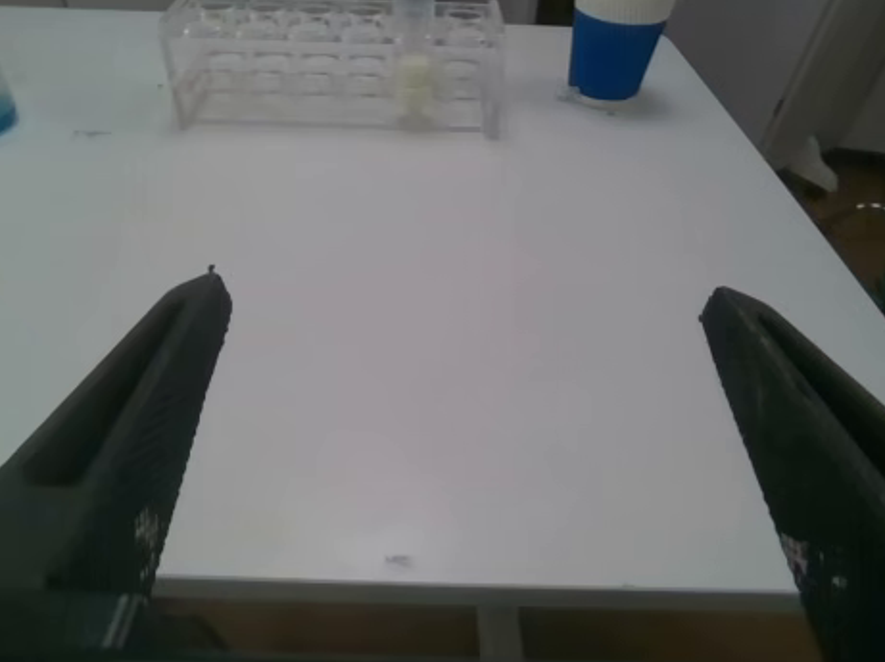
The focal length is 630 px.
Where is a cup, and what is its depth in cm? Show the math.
Location: (624, 4)
Opposite edges: (572, 35), (656, 43)
Apparent span = sqrt((656 - 572)^2 + (43 - 35)^2) = 84 px
Actual span: about 6.3 cm
Depth = focal length * actual span / apparent span = 630 * 6.3 / 84 = 47.2 cm
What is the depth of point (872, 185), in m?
1.745
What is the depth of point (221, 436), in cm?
26.9
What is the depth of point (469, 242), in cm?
37.4
